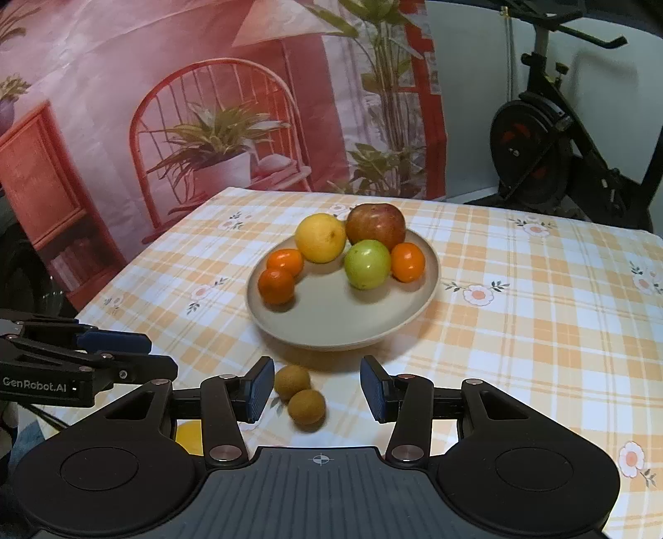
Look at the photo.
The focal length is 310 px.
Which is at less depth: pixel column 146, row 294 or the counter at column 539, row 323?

counter at column 539, row 323

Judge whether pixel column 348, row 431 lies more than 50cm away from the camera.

no

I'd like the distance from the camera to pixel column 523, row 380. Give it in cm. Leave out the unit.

19.6

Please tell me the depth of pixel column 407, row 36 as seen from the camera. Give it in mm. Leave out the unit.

648

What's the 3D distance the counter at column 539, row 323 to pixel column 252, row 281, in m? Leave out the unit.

0.293

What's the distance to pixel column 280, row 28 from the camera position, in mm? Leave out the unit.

531

